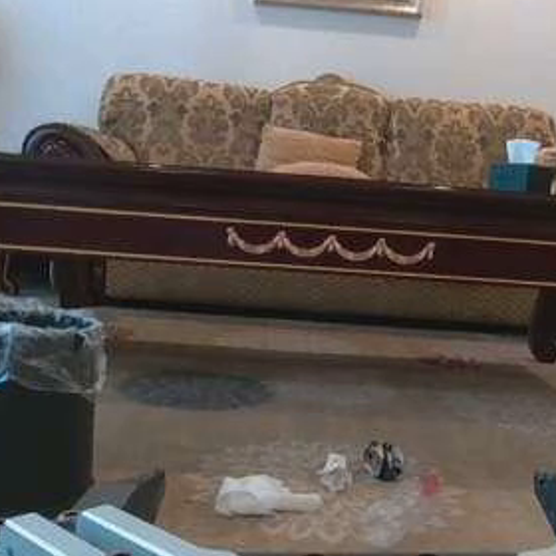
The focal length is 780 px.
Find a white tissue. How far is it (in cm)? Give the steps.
Location: (249, 499)
Edges: (215, 496), (322, 496)
Apparent size = 322 − 215 = 107 px
Real size ≈ 16.6 cm
Depth = focal length × real size ÷ apparent size = 780 × 16.6 ÷ 107 = 121.0 cm
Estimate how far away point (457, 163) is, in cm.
347.6
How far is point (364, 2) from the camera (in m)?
3.703
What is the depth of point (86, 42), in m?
3.687
